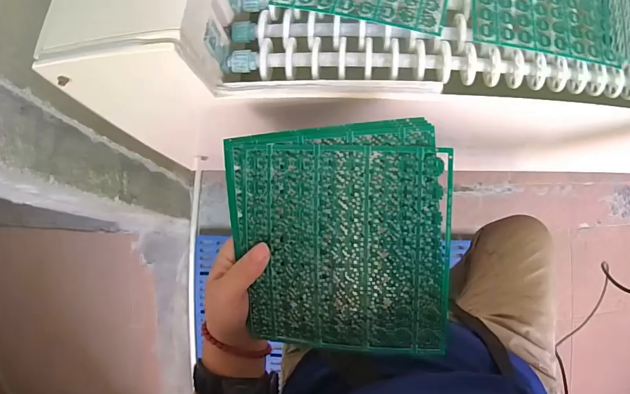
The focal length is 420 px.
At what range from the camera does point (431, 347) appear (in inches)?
12.19

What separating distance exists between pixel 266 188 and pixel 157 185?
0.855m

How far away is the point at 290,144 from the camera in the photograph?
0.325 m

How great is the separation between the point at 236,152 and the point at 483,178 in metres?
1.054

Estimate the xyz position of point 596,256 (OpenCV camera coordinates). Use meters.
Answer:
(0.904, 0.205, 1.127)

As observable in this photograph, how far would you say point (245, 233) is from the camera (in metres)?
0.342

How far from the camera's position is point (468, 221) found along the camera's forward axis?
1.289 meters

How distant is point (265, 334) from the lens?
346mm

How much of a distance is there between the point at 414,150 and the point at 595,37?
0.245 metres

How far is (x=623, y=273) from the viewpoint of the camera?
111.6cm

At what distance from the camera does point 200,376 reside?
0.361 meters

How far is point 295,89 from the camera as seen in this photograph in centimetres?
35.6

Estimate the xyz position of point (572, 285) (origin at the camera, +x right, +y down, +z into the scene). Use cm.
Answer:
(81.7, 29.8, 114.5)

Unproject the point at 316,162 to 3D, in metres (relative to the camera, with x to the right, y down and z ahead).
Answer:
(0.001, -0.026, 0.318)

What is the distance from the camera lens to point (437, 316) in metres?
0.304
